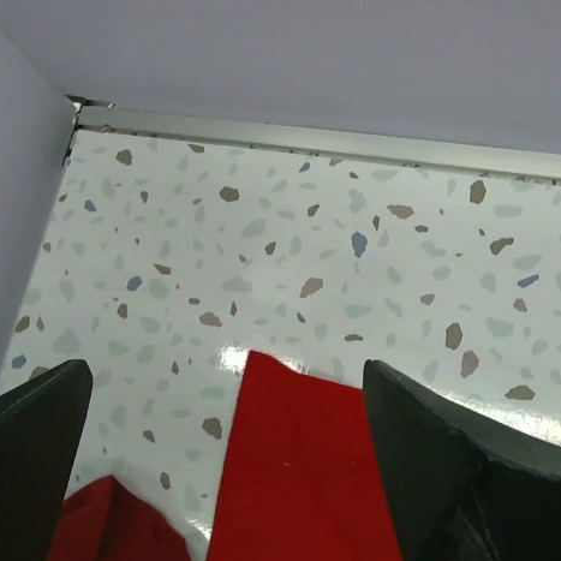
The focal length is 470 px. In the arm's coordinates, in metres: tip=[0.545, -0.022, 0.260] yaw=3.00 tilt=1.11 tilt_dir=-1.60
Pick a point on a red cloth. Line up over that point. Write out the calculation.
Red cloth: pixel (303, 511)
Spot straight below the gripper: (300, 397)
Gap right in the image: about 0.000 m
Gap up in the image: about -0.083 m
Image right, in the arm's axes = (cos(yaw), sin(yaw)) = (cos(3.00), sin(3.00)) = (-0.990, 0.141)
Image up, in the arm's axes = (-sin(yaw), cos(yaw)) = (-0.141, -0.990)
Move = gap right * image right + gap up * image up = 0.000 * (-0.990, 0.141) + (-0.083) * (-0.141, -0.990) = (0.012, 0.082) m
Target = tip + move = (0.545, -0.022) + (0.012, 0.082) = (0.557, 0.060) m
Distance to move = sqrt(0.012^2 + 0.082^2) = 0.083 m
Lined up to begin with (within 0.02 m)? 0.083 >= 0.02, so no
